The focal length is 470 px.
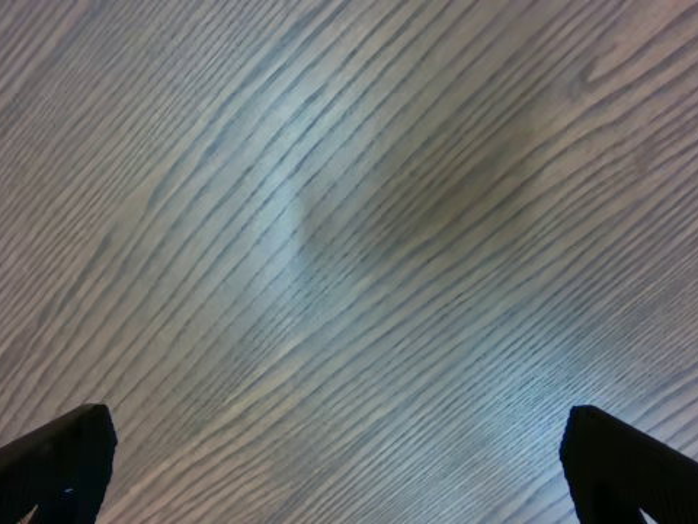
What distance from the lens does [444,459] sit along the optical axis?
29.1 cm

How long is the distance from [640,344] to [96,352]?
32.1 centimetres

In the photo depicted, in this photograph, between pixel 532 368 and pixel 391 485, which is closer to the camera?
pixel 532 368

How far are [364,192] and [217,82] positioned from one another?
0.323 ft

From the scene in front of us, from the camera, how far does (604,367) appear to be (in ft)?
0.90

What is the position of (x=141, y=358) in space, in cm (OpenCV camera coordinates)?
(-12.8, 6.0, 28.5)

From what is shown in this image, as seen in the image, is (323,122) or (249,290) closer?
(323,122)

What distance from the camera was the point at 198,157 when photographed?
257mm

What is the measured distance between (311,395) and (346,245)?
0.09m

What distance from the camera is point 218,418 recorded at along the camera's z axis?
0.29 m

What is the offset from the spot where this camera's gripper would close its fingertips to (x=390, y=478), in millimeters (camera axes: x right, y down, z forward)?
(30, 100, 200)

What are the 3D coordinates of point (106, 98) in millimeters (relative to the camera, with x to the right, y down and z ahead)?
(-133, -90, 252)

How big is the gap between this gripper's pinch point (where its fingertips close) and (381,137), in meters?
0.19

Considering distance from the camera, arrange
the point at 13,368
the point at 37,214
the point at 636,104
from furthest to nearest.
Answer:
1. the point at 13,368
2. the point at 37,214
3. the point at 636,104

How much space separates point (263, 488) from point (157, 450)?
0.07 meters

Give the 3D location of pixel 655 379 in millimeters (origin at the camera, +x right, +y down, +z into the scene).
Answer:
(175, 67, 275)

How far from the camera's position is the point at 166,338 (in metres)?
0.28

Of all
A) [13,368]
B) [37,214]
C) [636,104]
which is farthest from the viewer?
[13,368]

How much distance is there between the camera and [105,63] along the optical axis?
248 mm

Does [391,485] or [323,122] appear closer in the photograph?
[323,122]

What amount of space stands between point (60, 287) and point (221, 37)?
0.574ft

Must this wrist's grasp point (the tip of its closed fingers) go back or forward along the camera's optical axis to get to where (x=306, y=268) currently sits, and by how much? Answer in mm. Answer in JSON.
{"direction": "forward", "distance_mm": 174}

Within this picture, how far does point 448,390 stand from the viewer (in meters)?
0.28

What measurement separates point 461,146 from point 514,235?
56 millimetres

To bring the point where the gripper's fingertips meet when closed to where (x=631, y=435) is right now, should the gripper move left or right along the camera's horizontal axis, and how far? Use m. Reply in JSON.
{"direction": "right", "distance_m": 0.049}

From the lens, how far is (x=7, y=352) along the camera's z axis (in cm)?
28.8

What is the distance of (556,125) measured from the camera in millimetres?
247
